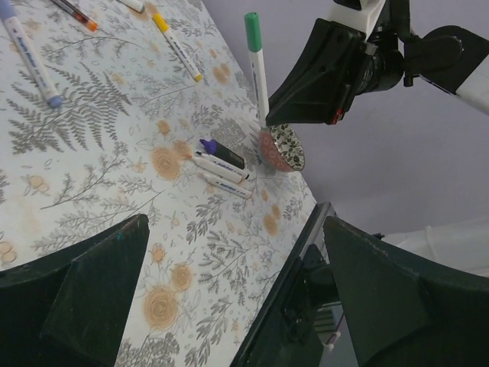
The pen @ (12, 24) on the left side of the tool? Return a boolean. true
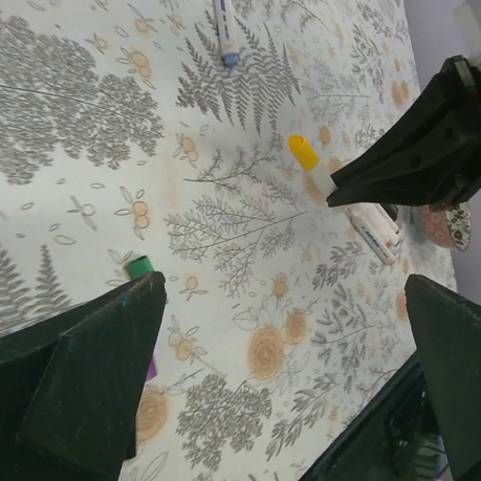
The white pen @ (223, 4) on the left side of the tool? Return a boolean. true
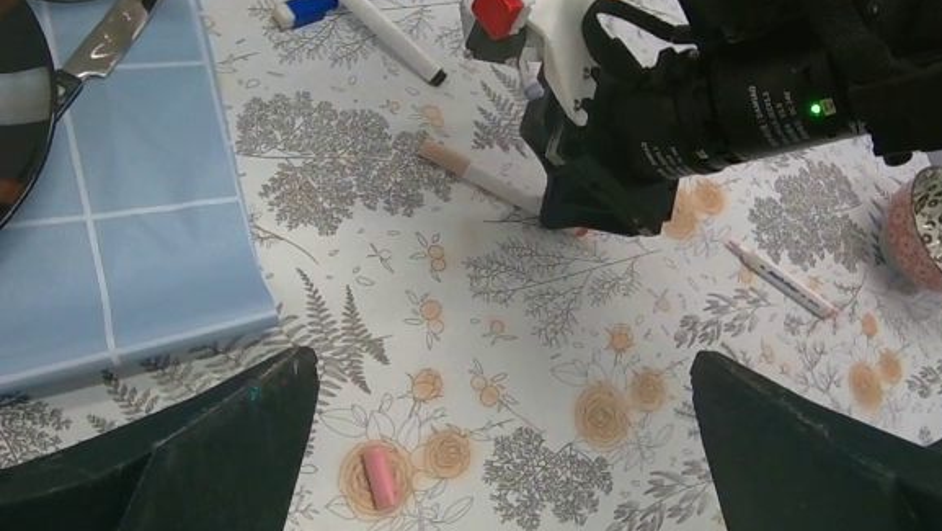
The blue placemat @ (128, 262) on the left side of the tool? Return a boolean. true
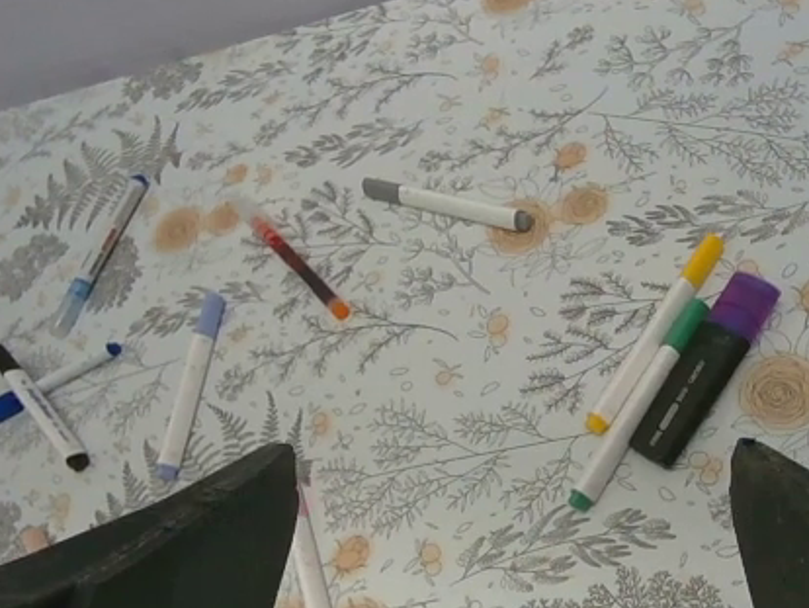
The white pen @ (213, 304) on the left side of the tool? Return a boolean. true
